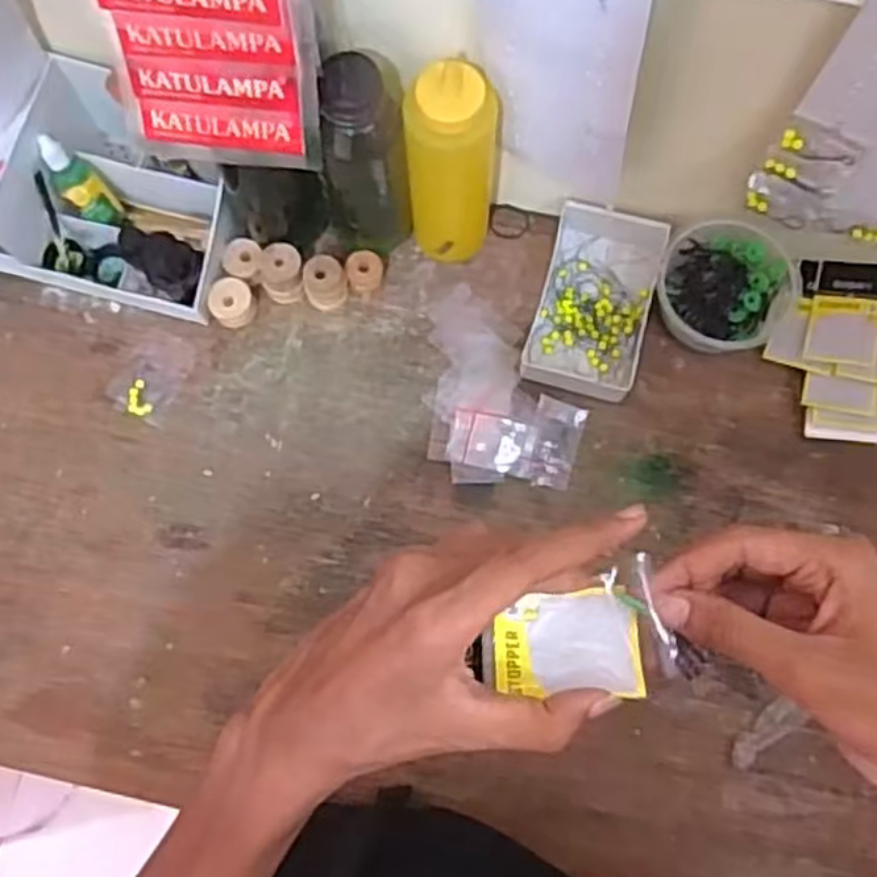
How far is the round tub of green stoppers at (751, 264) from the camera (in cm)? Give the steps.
Endpoints: (657, 286), (795, 286)
Real size ≈ 10.2 cm
Size in pixels = 795 − 657 = 138 px
Focal length ≈ 920 px
Distance = focal length × real size ÷ size in pixels = 920 × 10.2 ÷ 138 = 68.0 cm
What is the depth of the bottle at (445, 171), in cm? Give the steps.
Endpoints: (451, 57), (451, 261)
Real size ≈ 14.2 cm
Size in pixels = 261 − 57 = 204 px
Distance = focal length × real size ÷ size in pixels = 920 × 14.2 ÷ 204 = 64.0 cm
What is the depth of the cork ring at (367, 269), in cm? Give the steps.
Endpoints: (364, 249), (364, 294)
Real size ≈ 3.5 cm
Size in pixels = 294 − 249 = 45 px
Distance = focal length × real size ÷ size in pixels = 920 × 3.5 ÷ 45 = 71.6 cm
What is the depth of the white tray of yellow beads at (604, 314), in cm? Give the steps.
Endpoints: (617, 211), (572, 392)
Real size ≈ 14.4 cm
Size in pixels = √((617 − 572)² + (392 − 211)²) = 187 px
Distance = focal length × real size ÷ size in pixels = 920 × 14.4 ÷ 187 = 70.8 cm
